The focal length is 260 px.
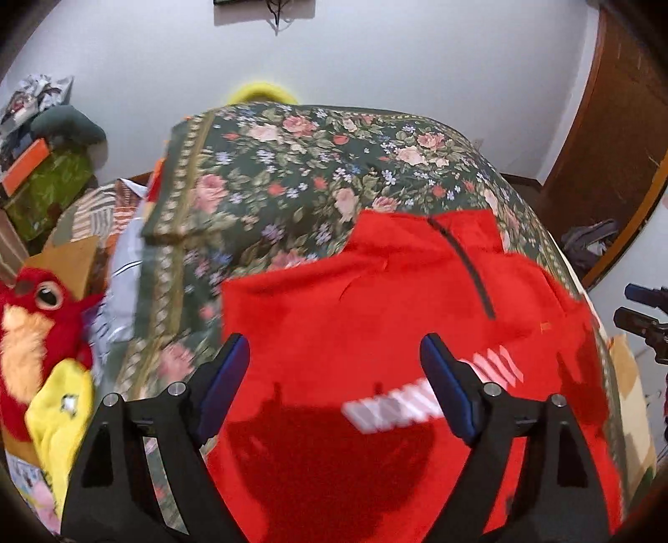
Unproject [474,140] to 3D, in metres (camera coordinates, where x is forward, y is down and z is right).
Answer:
(1.248, -0.791, 0.859)

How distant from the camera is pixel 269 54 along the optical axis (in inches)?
29.31

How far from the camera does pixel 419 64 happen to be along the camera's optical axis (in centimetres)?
86.4

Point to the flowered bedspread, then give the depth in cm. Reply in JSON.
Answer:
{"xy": [292, 176], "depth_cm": 32.4}

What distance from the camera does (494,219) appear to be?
0.32 meters

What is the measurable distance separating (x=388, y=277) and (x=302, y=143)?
0.25 meters

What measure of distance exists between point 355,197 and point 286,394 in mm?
275

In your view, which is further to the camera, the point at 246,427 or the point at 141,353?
the point at 141,353

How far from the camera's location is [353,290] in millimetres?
256

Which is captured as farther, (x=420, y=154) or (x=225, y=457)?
(x=420, y=154)

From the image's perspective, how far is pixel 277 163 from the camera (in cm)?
32.5

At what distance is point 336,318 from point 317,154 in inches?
9.90

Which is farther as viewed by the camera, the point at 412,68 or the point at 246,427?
the point at 412,68

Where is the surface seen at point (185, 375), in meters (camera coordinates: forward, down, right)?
(0.242, 0.122, -0.171)

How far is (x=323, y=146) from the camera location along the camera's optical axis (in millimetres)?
376

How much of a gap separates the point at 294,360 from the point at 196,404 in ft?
0.56

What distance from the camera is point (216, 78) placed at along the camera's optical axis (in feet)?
2.52

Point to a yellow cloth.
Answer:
[63,414]

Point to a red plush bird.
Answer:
(38, 318)

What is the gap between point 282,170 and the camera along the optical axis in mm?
323
